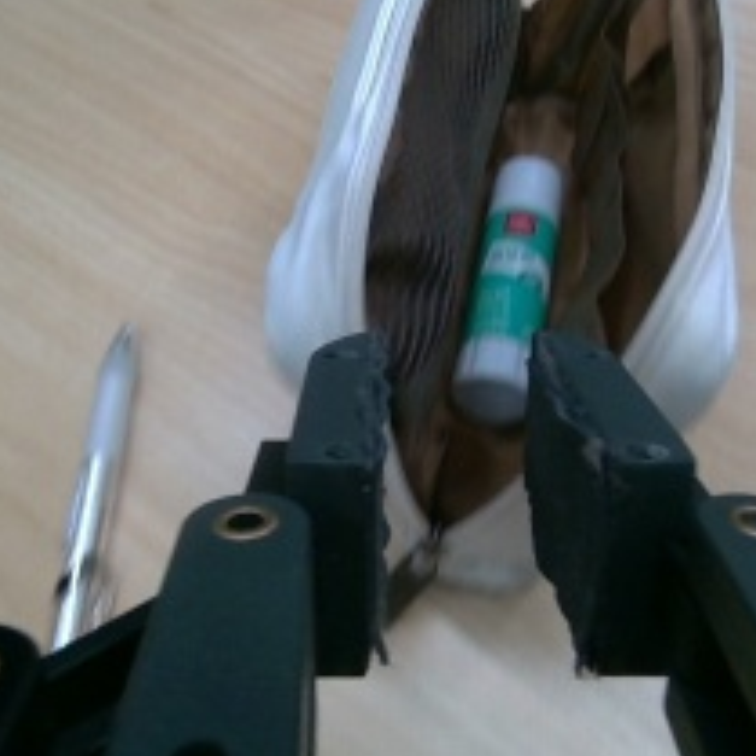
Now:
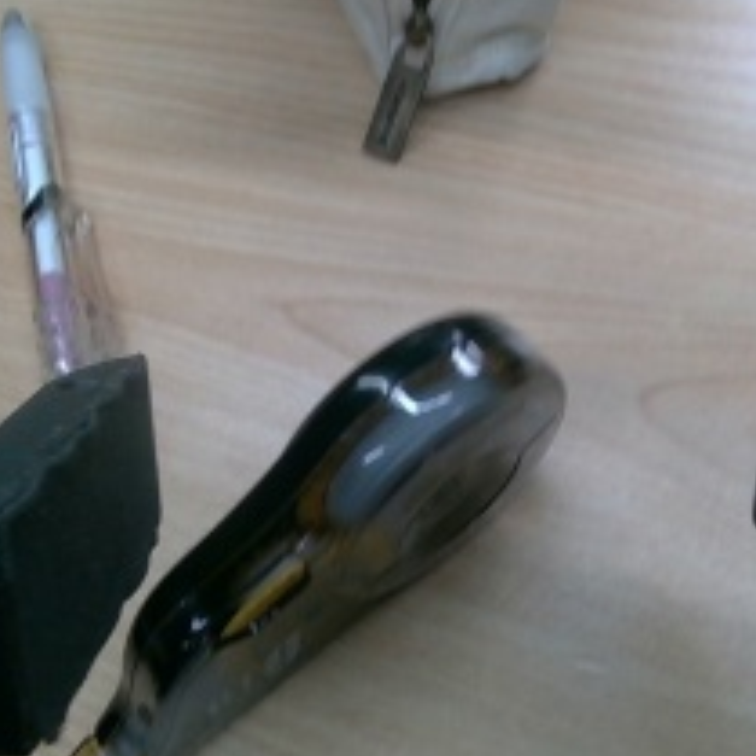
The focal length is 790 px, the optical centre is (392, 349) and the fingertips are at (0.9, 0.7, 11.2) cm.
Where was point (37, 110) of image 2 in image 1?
[108, 458]
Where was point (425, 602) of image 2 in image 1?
out of view
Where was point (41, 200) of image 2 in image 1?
[77, 573]
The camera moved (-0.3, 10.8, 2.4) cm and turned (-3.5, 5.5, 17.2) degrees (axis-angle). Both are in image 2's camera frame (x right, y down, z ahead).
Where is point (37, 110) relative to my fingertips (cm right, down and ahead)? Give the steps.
Same point in image 1: (108, 458)
Lens distortion: small
Corrected for the turn = (108, 458) rotated by (3.5, -5.5, -17.2) degrees = (63, 506)
Shift in y = 506 - 110 = 396 px
Pixels from centre = 506 - 349 = 157 px
Depth = (focal length * move down - pixels from centre * move ahead) / shift = (790 * 10.8 - 157 * 2.4) / 396 = (8532 - 376.8) / 396 = 8155.2 / 396 = 20.6 cm
Right of the camera = (x - centre x) * depth / focal length = (37 - 392) * 20.6 / 790 = -9.3 cm
Down from the camera = (y - centre y) * depth / focal length = (110 - 349) * 20.6 / 790 = -6.2 cm
From the fingertips = (right, down, depth) - fingertips = (-9.3, -6.2, 20.6) - (0.9, 0.7, 11.2) = (-10.2, -6.9, 9.4) cm
Is that point where the fingertips would close? no
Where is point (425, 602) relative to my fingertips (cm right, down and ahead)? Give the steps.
Same point in image 1: out of view, so can't triangulate
Depth by eye ≈ 13.5 cm
Right of the camera = (x - centre x) * depth / focal length = (425 - 392) * 13.5 / 790 = 0.6 cm
Down from the camera = (y - centre y) * depth / focal length = (602 - 349) * 13.5 / 790 = 4.3 cm
From the fingertips = (right, down, depth) - fingertips = (0.6, 4.3, 13.5) - (0.9, 0.7, 11.2) = (-0.3, 3.6, 2.3) cm
Is that point where the fingertips would close? no
